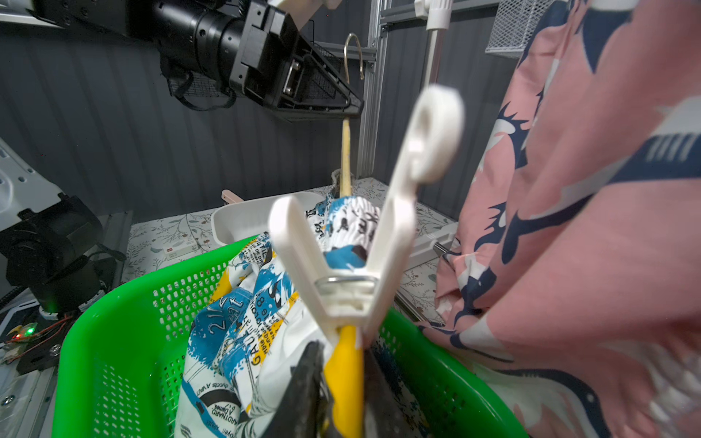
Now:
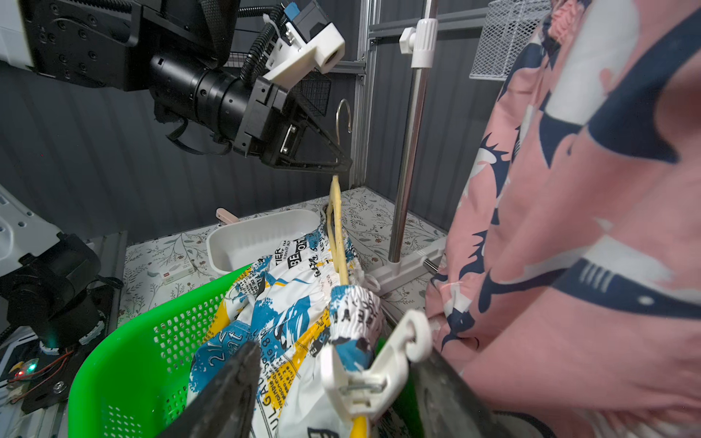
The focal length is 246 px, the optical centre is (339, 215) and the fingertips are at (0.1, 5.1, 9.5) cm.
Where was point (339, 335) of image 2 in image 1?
[333, 246]
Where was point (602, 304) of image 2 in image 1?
[680, 176]
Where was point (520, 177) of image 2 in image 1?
[556, 96]
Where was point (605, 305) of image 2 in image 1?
[684, 175]
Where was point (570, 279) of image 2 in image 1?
[633, 165]
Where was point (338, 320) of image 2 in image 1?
[333, 233]
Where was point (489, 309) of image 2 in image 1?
[514, 257]
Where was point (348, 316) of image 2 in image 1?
[346, 225]
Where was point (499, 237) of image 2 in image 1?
[525, 180]
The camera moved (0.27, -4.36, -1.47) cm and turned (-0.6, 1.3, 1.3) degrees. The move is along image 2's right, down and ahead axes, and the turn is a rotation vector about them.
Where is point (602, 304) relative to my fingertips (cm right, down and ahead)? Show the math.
In image 1: (680, 176)
Lens distortion: small
With the camera's turn undone = (680, 176) rotated by (0.6, -1.3, -1.3) degrees = (664, 167)
Shift in y = 167 - 304 = -137 px
Pixels from centre = 167 - 215 = -48 px
Depth = (focal length × move down - pixels from centre × move ahead) / shift = (246 × (-4.36) - (-48) × (-1.47)) / (-137) = (-1072.56 - 70.56) / (-137) = -1143.12 / (-137) = 8.3 cm
Right of the camera ≈ 9.0 cm
Down from the camera ≈ 2.8 cm
From the fingertips = (right, down, depth) - fingertips = (9.0, 2.8, 8.3) - (0.1, 5.1, 9.5) = (8.9, -2.3, -1.2) cm
Would the fingertips close on that exact spot? no
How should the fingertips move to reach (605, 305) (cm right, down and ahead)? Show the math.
In image 1: (684, 175)
Lens distortion: small
With the camera's turn undone = (684, 175) rotated by (0.6, -1.3, -1.3) degrees = (668, 166)
Shift in y = 166 - 305 = -139 px
Pixels from centre = 166 - 215 = -49 px
Depth = (focal length × move down - pixels from centre × move ahead) / shift = (246 × (-4.36) - (-49) × (-1.47)) / (-139) = (-1072.56 - 72.03) / (-139) = -1144.59 / (-139) = 8.2 cm
Right of the camera ≈ 8.9 cm
Down from the camera ≈ 2.8 cm
From the fingertips = (right, down, depth) - fingertips = (8.9, 2.8, 8.2) - (0.1, 5.1, 9.5) = (8.8, -2.3, -1.3) cm
Would the fingertips close on that exact spot? no
